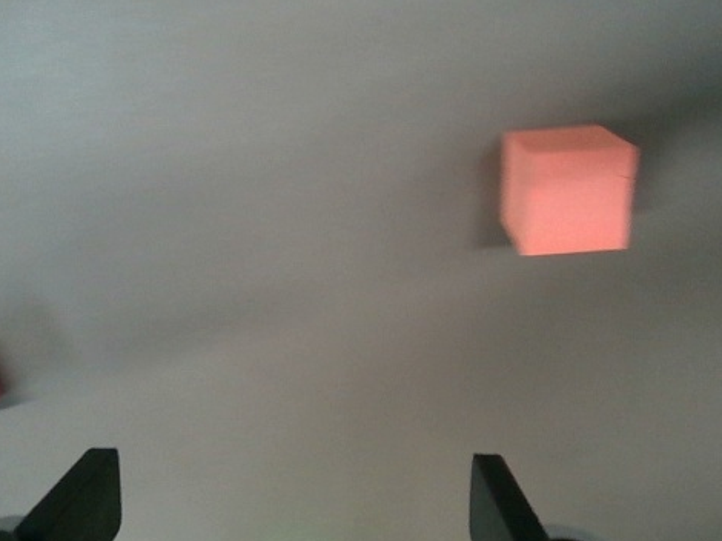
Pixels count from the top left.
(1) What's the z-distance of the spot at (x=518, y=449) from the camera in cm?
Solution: 49.3 cm
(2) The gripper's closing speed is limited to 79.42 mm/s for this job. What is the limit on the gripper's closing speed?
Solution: The gripper's closing speed is limited to 79.42 mm/s.
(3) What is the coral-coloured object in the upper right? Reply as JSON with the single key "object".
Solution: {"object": "cube"}
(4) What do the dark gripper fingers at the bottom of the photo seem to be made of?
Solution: They look like they are made of dark plastic, though the photo alone can't confirm it.
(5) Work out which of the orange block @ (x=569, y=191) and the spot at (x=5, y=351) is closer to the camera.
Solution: the orange block @ (x=569, y=191)
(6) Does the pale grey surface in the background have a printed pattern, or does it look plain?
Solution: Plain, with soft shadows
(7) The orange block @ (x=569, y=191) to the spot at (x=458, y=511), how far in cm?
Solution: 31.2 cm
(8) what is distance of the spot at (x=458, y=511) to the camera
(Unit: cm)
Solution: 52.2 cm
